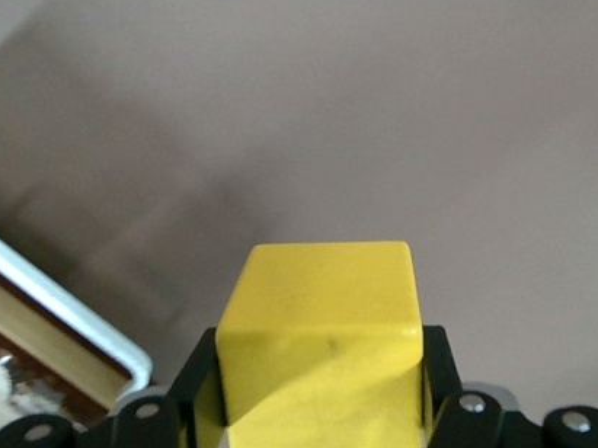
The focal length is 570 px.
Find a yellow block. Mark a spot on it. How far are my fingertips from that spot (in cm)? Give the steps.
Where the fingertips would meet: pixel (324, 354), depth ≈ 16.4 cm
Yellow block: pixel (320, 328), depth ≈ 13.2 cm
Forward = object depth - fingertip depth = 13.2 - 16.4 = -3.2 cm
Right of the fingertips ≈ 0.1 cm
Down from the fingertips ≈ -1.8 cm
Distance = √(forward² + right² + down²) = √((-3.2)² + 0.1² + (-1.8)²) = 3.7 cm
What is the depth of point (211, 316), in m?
0.531
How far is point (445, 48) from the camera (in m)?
0.459
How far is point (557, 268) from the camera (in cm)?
54.5
